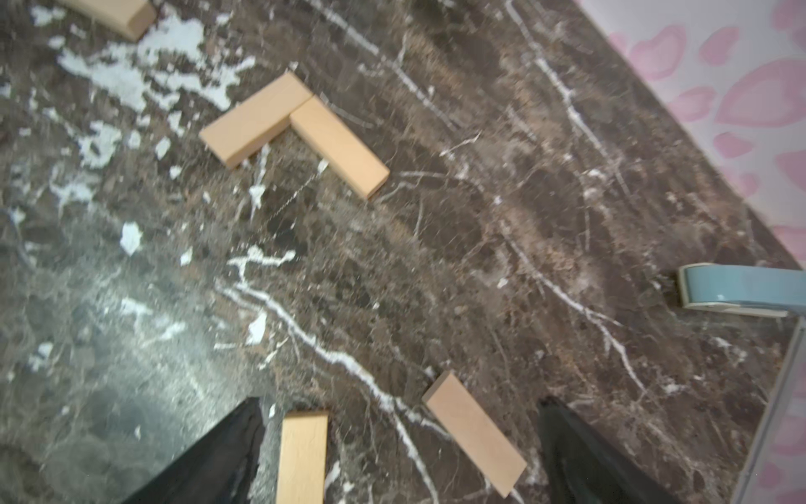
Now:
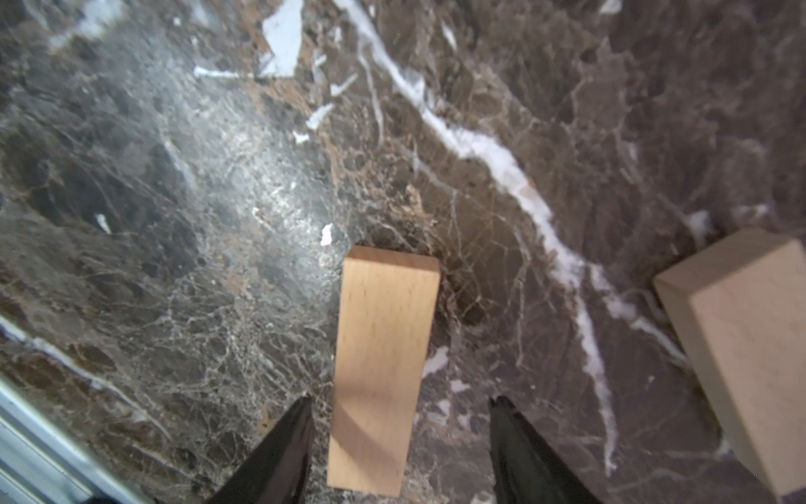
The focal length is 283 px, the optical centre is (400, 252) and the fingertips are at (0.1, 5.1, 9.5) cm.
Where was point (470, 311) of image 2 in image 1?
[347, 435]
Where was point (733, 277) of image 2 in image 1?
[437, 391]
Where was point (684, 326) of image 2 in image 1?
[436, 417]
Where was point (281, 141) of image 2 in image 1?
[252, 369]
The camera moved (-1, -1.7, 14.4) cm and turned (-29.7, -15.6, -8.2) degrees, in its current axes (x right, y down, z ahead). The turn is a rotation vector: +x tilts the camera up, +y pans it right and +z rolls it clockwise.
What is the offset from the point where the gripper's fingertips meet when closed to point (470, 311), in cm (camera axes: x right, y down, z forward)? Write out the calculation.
In image 1: (347, 435)
Lens distortion: small
Without the rotation = (347, 435) rotated by (29.7, 15.6, 8.2) degrees = (417, 264)
Shift in x = 417 - 470 = -53 px
Pixels from centre = 417 - 400 = 17 px
Depth = (focal length * move right - pixels from centre * move ahead) / shift = (283 * (-1) - 17 * 14.4) / (-53) = (-283 - 244.8) / (-53) = -527.8 / (-53) = 10.0 cm
Right of the camera: about 2.5 cm
Down from the camera: about 1.9 cm
Offset = (right, down, depth) - fingertips = (2.5, 1.9, 10.0) - (0.1, 5.1, 9.5) = (2.4, -3.2, 0.5) cm
Between the fingers? no
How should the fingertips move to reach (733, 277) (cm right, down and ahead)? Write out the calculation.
In image 1: (437, 391)
Lens distortion: small
Without the rotation = (437, 391) rotated by (29.7, 15.6, 8.2) degrees = (503, 247)
Shift in x = 503 - 733 = -230 px
Pixels from centre = 503 - 400 = 103 px
Depth = (focal length * move right - pixels from centre * move ahead) / shift = (283 * (-1) - 103 * 14.4) / (-230) = (-283 - 1483.2) / (-230) = -1766.2 / (-230) = 7.7 cm
Right of the camera = (x - centre x) * depth / focal length = (733 - 400) * 7.7 / 283 = 9.1 cm
Down from the camera = (y - centre y) * depth / focal length = (277 - 252) * 7.7 / 283 = 0.7 cm
Offset = (right, down, depth) - fingertips = (9.1, 0.7, 7.7) - (0.1, 5.1, 9.5) = (9.0, -4.4, -1.8) cm
Between the fingers? no
